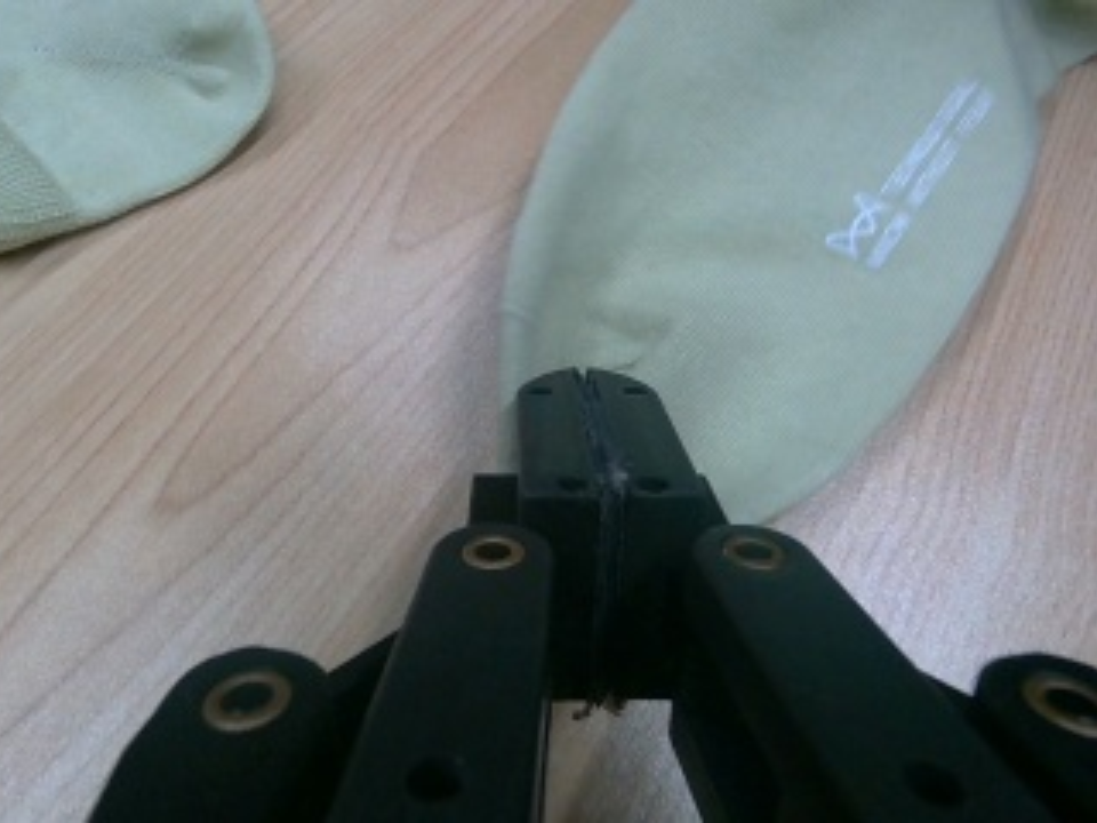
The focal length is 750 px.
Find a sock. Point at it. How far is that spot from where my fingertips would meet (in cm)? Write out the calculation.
Where the fingertips would meet: pixel (574, 461), depth ≈ 11.4 cm
Sock: pixel (776, 193), depth ≈ 12.5 cm
Forward = object depth − fingertip depth = 12.5 − 11.4 = 1.1 cm
Right of the fingertips ≈ 3.5 cm
Down from the fingertips ≈ -4.4 cm
Total distance = √(forward² + right² + down²) = √(1.1² + 3.5² + (-4.4)²) = 5.7 cm
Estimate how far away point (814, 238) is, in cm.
12.1
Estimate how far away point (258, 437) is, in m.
0.117
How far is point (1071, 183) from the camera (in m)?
0.145
